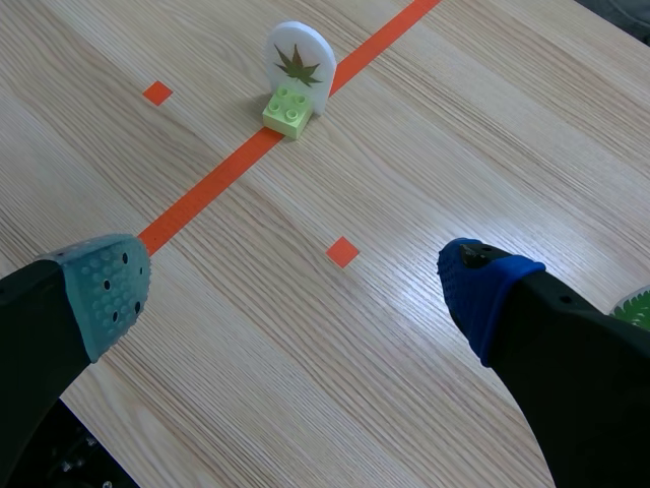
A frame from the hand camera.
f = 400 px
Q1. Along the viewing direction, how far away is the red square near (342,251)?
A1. The red square near (342,251) is at a depth of 31.6 centimeters.

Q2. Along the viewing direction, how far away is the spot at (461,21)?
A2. The spot at (461,21) is at a depth of 40.6 centimeters.

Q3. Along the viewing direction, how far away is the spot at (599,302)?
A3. The spot at (599,302) is at a depth of 32.0 centimeters.

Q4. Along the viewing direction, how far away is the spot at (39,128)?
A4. The spot at (39,128) is at a depth of 32.6 centimeters.

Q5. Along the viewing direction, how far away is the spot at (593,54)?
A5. The spot at (593,54) is at a depth of 40.8 centimeters.

